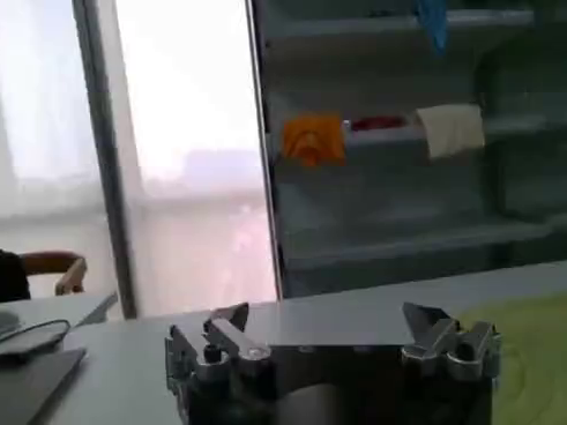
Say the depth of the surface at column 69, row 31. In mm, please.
1665 millimeters
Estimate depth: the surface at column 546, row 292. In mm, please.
533 millimeters
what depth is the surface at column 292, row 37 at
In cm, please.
118.3 centimeters
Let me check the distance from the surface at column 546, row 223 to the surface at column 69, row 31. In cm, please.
202.0 centimeters
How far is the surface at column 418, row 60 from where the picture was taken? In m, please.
1.521 meters
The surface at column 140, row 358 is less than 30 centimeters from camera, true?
no
